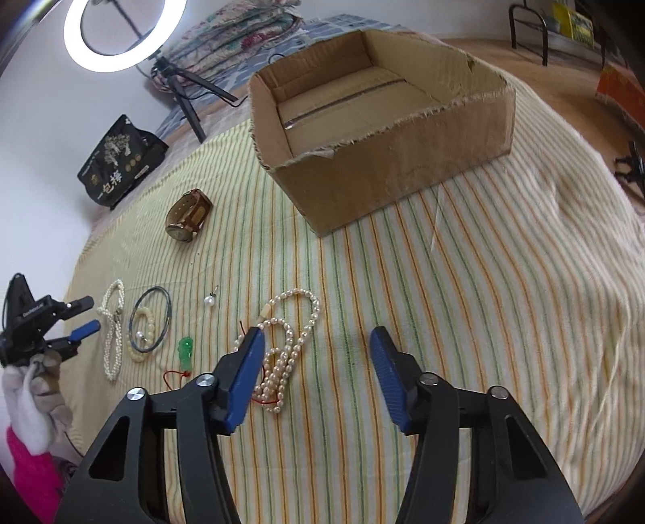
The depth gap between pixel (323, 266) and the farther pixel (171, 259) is 7.4 cm.
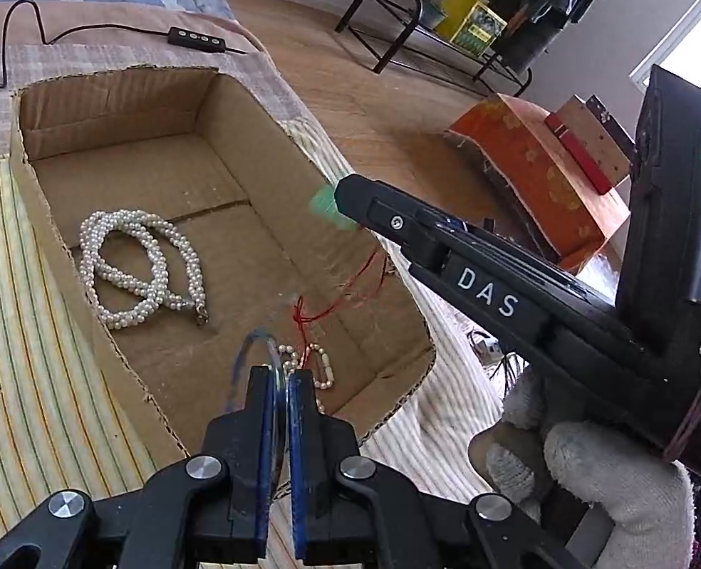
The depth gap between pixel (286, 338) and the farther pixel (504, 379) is 67.8 cm.
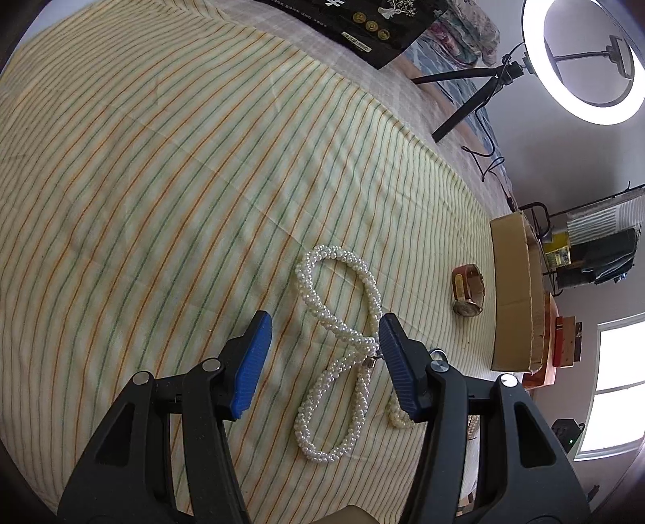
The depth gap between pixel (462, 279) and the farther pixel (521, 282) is 4.9 cm.
